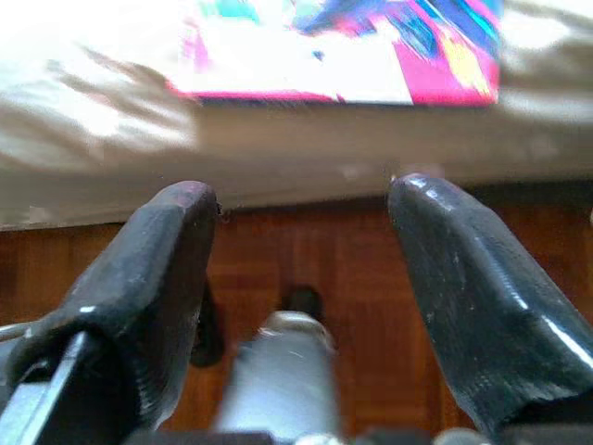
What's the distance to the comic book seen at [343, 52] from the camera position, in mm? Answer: 255 mm.
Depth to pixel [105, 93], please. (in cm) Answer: 27.9 cm.
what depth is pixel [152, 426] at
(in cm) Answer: 6.7 cm.
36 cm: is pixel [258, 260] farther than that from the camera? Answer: Yes.
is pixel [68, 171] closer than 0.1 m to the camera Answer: No.
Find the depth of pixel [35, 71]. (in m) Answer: 0.279 m.
